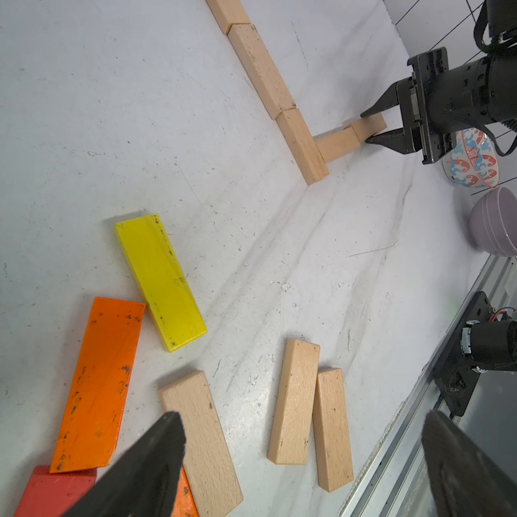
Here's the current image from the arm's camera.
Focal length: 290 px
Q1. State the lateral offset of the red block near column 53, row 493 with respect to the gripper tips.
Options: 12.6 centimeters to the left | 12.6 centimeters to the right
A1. 12.6 centimeters to the left

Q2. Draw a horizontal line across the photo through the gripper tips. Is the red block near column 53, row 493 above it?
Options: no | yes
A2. no

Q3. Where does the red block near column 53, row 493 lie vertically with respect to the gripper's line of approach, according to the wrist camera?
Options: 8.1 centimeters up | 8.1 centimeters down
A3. 8.1 centimeters down

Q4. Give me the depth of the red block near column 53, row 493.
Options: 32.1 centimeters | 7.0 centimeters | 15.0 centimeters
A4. 15.0 centimeters

